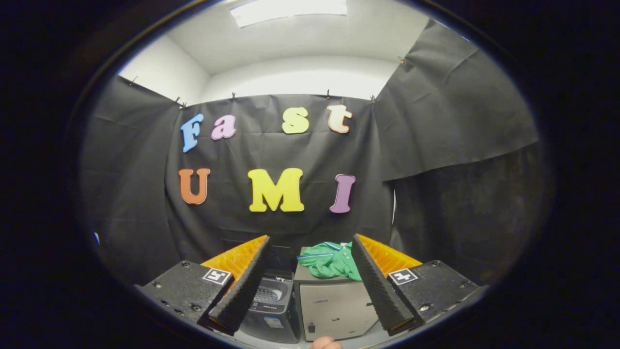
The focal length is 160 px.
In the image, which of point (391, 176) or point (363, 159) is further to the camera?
point (363, 159)

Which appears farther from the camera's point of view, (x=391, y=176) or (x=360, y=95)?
(x=360, y=95)

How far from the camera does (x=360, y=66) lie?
120.9 cm

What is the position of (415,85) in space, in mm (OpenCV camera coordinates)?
(496, -517, 504)

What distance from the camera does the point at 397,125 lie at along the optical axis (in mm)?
767

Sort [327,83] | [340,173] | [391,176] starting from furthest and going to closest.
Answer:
[327,83] → [340,173] → [391,176]

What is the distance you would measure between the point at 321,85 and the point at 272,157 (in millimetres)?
854

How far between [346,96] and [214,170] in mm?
1226

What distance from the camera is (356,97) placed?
44.45 inches

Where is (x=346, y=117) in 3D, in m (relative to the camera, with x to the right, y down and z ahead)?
(0.233, -0.499, 1.056)

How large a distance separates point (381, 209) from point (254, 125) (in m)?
1.10

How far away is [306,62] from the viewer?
120.2 centimetres

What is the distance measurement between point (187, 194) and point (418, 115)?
1598 millimetres

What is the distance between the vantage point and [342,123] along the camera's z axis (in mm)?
1047

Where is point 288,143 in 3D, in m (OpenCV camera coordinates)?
(-0.169, -0.255, 1.005)

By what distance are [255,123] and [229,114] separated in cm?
27.6

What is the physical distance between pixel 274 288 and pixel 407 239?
0.82m

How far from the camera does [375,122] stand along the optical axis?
3.432ft

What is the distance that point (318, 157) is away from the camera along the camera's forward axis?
991 mm

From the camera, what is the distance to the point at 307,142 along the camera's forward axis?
1.02 m

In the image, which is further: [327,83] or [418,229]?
[327,83]

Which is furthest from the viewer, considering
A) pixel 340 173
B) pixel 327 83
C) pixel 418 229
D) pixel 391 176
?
pixel 327 83

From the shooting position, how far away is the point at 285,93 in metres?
1.11
